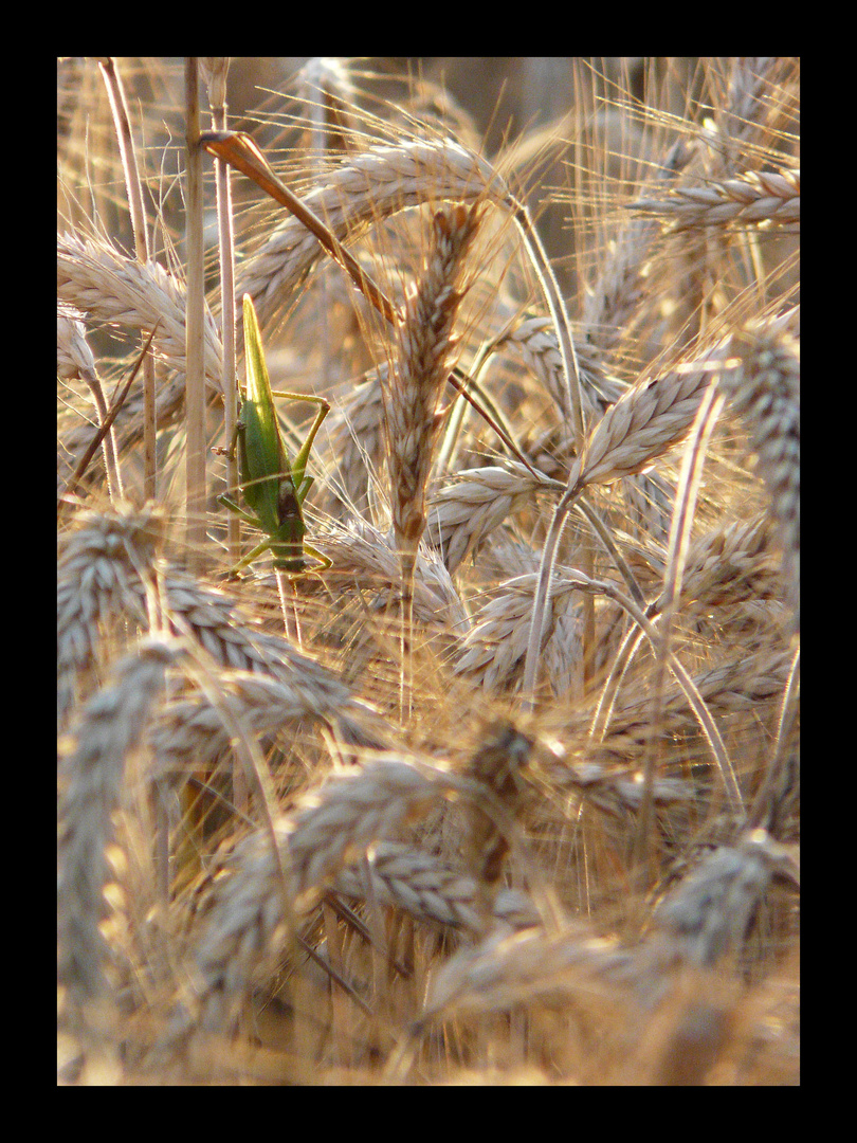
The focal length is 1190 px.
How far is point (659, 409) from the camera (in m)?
0.225
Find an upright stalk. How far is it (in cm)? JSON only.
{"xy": [195, 326], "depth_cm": 22.9}
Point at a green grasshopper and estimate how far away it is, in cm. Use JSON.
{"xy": [272, 465], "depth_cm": 24.5}
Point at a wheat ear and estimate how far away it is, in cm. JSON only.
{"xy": [423, 383], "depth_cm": 22.6}
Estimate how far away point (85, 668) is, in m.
0.181
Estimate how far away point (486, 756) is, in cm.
17.0
